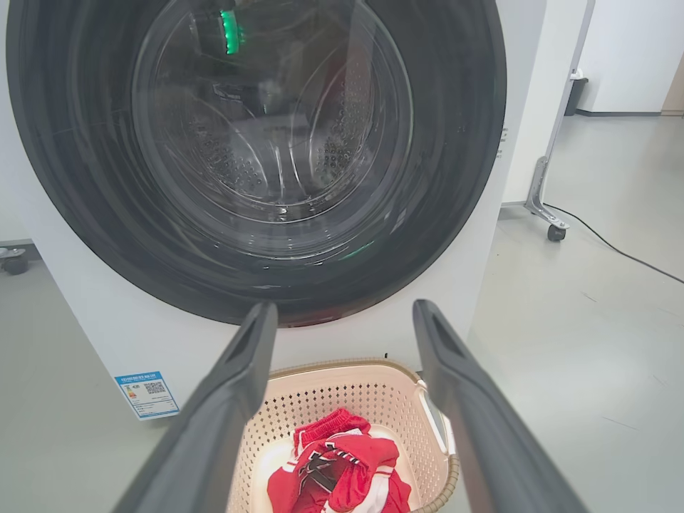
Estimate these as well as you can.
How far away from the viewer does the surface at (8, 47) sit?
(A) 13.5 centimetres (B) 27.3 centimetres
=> (B)
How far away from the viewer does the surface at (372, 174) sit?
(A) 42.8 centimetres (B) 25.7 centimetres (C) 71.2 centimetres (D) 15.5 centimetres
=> (A)
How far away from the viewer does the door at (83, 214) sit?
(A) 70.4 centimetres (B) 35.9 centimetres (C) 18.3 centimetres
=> (B)
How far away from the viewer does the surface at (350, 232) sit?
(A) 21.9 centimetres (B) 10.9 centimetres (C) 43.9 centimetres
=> (C)
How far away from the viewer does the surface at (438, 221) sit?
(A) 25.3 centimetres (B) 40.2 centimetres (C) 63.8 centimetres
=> (B)
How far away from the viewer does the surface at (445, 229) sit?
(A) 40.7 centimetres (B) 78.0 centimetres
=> (A)
